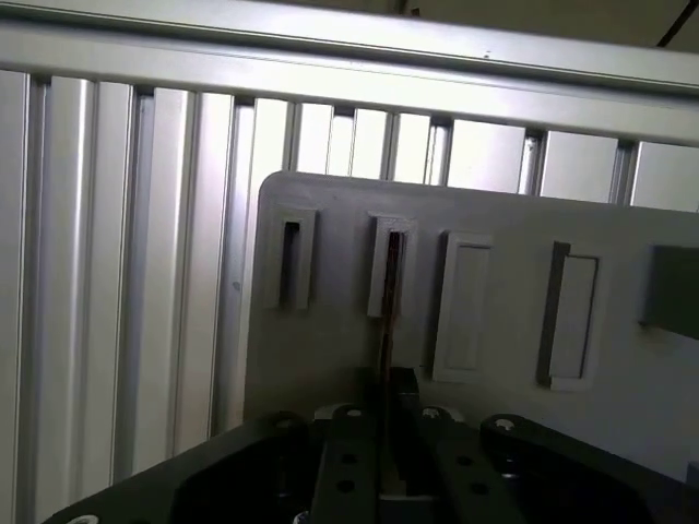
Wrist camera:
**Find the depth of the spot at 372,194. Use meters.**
0.17 m from the camera.

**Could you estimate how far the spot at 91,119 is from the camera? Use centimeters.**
17 cm or so.

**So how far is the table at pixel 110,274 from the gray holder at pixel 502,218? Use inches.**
It's about 6 in.

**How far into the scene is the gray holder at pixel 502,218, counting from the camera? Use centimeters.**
I'd say 17 cm.

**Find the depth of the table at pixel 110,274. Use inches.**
Maybe 7 in.

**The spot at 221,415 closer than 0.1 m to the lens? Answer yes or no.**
No

